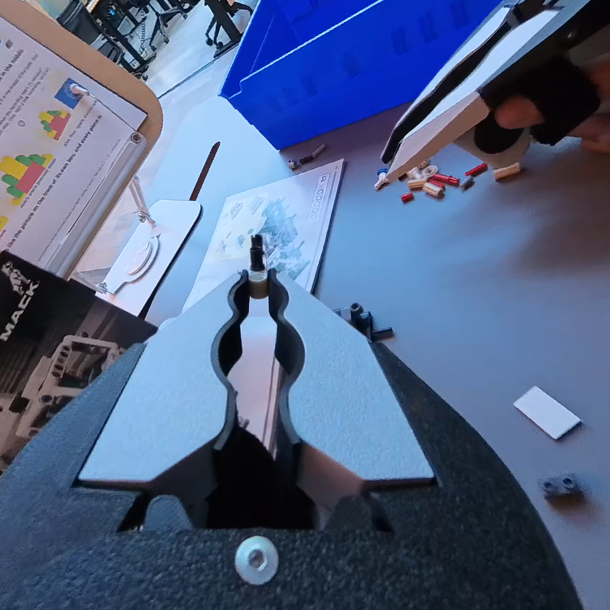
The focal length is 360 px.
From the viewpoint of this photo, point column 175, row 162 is 25.7 inches away.
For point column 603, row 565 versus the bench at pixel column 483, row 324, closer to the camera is point column 603, row 565.
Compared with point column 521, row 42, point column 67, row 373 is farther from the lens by 4.5 inches.
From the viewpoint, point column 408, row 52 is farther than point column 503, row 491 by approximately 10.6 inches.
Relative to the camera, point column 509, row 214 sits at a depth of 10.8 inches.
